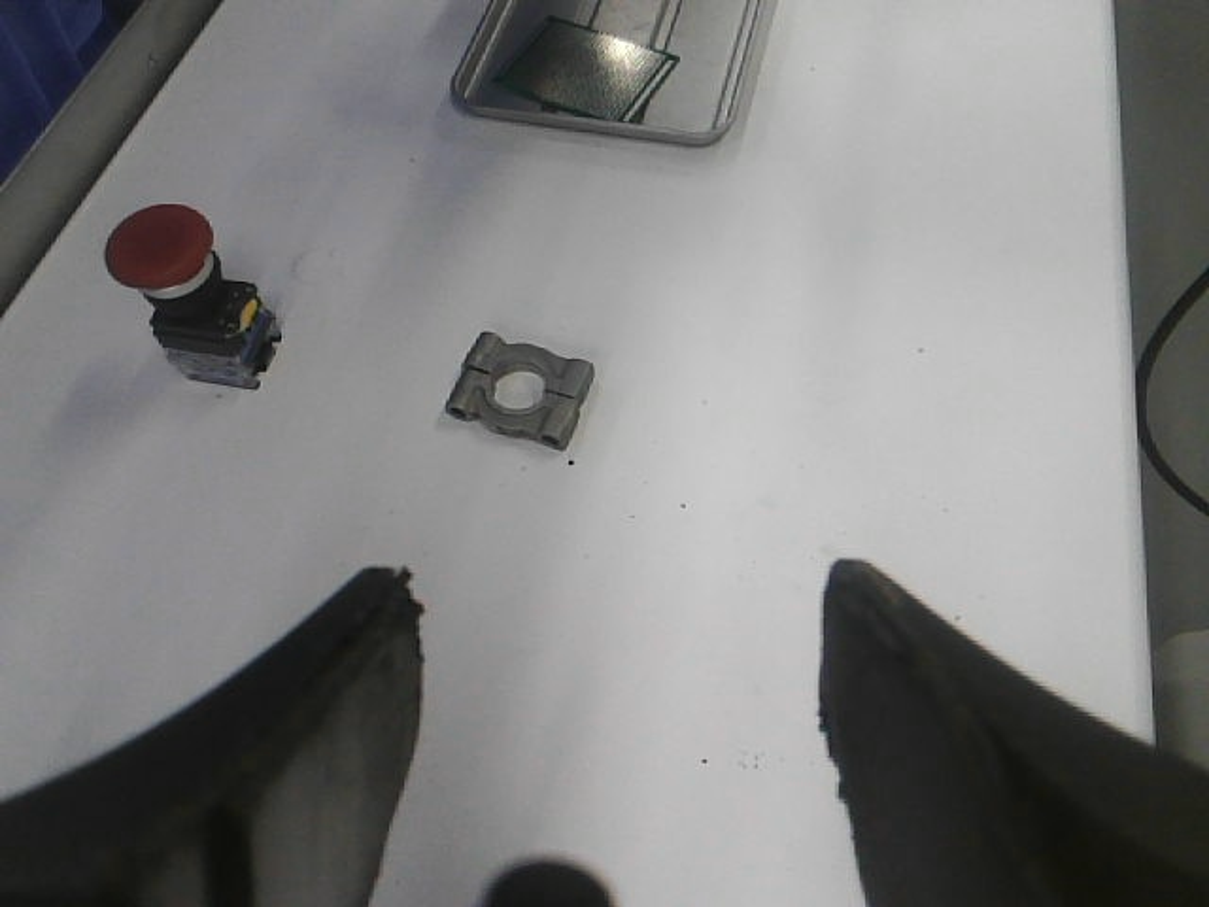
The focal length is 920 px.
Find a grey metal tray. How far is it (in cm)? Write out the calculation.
Position in the image: (662, 70)
Edge pixels: (458, 72), (752, 72)
Size in pixels = 752 - 458 = 294 px
Actual size ~ 15.2 cm
Depth = focal length * actual size / size in pixels = 920 * 15.2 / 294 = 47.6 cm
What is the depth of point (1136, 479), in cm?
35.4
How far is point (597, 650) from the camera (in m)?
0.330
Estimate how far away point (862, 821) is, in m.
0.102
